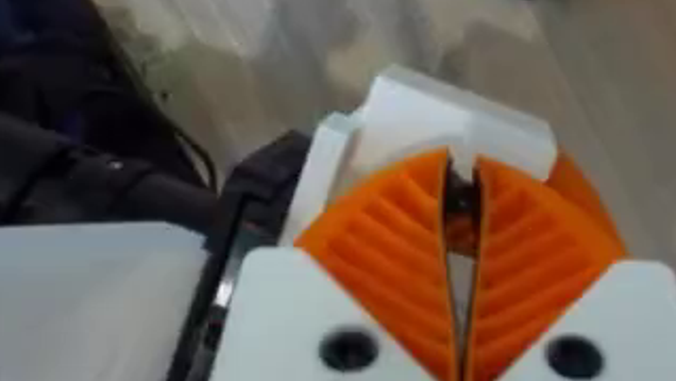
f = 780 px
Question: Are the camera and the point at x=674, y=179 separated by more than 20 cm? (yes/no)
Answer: Yes.

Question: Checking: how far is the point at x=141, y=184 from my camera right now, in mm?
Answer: 232 mm.

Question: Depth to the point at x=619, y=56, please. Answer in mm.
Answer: 350 mm.

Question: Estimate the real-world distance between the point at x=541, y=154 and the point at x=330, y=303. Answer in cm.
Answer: 10.5 cm.

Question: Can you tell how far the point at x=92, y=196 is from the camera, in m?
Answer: 0.226 m.

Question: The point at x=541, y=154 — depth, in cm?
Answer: 21.0 cm.

